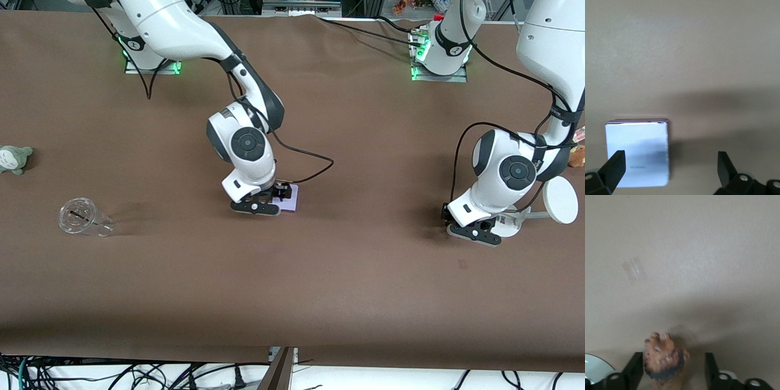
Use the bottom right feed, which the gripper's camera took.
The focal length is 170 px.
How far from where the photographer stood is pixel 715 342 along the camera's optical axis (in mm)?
197

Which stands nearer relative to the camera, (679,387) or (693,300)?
(679,387)

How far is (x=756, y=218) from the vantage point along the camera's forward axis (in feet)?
0.614

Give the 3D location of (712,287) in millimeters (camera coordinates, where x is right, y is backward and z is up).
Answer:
(34, -195, 5)

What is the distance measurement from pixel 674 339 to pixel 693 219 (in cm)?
14.1

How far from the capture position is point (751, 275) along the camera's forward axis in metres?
0.190

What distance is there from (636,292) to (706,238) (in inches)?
4.06

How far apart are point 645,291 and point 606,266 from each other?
5.8 cm

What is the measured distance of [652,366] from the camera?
133 millimetres

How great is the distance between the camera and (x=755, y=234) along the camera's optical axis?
7.40 inches

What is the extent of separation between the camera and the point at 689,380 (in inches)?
7.93

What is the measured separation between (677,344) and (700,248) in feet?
0.379

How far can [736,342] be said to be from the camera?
0.195m

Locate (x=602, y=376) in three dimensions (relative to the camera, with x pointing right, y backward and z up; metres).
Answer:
(-0.091, -0.189, -0.096)

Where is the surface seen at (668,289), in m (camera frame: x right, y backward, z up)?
(-0.016, -0.199, 0.003)

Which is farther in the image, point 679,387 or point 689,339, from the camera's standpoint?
point 689,339

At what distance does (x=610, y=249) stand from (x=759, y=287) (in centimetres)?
18.0

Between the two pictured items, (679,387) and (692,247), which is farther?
(692,247)

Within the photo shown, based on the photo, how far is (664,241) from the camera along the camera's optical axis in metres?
0.197

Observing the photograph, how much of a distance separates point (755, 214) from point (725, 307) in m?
0.109

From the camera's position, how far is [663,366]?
0.434ft
